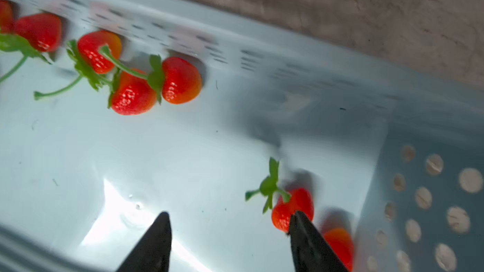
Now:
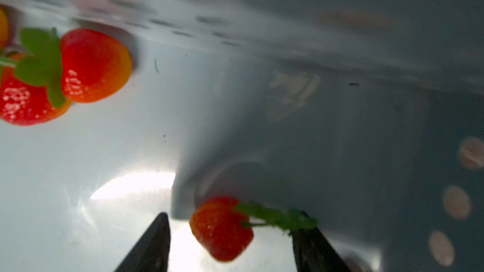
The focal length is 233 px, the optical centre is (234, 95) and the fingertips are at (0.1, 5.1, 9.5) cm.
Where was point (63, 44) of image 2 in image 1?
[166, 65]
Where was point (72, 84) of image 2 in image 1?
[172, 91]
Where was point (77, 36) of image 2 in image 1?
[174, 61]
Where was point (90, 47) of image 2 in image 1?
[181, 69]
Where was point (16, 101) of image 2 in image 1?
[129, 97]
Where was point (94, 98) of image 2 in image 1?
[180, 101]
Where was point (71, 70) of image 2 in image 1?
[173, 82]
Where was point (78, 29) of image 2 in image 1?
[171, 56]
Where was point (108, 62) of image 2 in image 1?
[191, 80]
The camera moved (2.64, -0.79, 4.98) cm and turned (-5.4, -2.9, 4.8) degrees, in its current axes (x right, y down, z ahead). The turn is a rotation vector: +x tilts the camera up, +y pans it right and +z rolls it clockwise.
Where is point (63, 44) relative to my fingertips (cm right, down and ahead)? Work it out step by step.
In image 1: (166, 65)
Lens distortion: small
With the camera's turn undone = (166, 65) rotated by (5.4, 2.9, -4.8) degrees = (174, 48)
Parallax in x = 174 - 63 = 111 px
Pixels from centre = 174 - 234 = -60 px
Depth = (focal length × move right - pixels from centre × move ahead) / parallax = (233 × 2.64 - (-60) × 4.98) / 111 = (615.12 - (-298.8)) / 111 = 913.92 / 111 = 8.2 cm
Right of the camera = (x - centre x) × depth / focal length = (63 - 234) × 8.2 / 233 = -6.0 cm
Down from the camera = (y - centre y) × depth / focal length = (44 - 95) × 8.2 / 233 = -1.8 cm
From the fingertips = (right, down, depth) - fingertips = (-6.0, -1.8, 8.2) - (0.1, 5.1, 9.5) = (-6.1, -6.9, -1.3) cm
If I closed now, would that point be between the fingertips? no
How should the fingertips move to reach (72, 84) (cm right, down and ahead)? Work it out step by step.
In image 1: (172, 91)
Lens distortion: small
With the camera's turn undone = (172, 91) rotated by (5.4, 2.9, -4.8) degrees = (183, 74)
Parallax in x = 183 - 72 = 111 px
Pixels from centre = 183 - 234 = -51 px
Depth = (focal length × move right - pixels from centre × move ahead) / parallax = (233 × 2.64 - (-51) × 4.98) / 111 = (615.12 - (-253.98)) / 111 = 869.1 / 111 = 7.8 cm
Right of the camera = (x - centre x) × depth / focal length = (72 - 234) × 7.8 / 233 = -5.4 cm
Down from the camera = (y - centre y) × depth / focal length = (84 - 95) × 7.8 / 233 = -0.4 cm
From the fingertips = (right, down, depth) - fingertips = (-5.4, -0.4, 7.8) - (0.1, 5.1, 9.5) = (-5.5, -5.5, -1.7) cm
If I closed now, would that point be between the fingertips? no
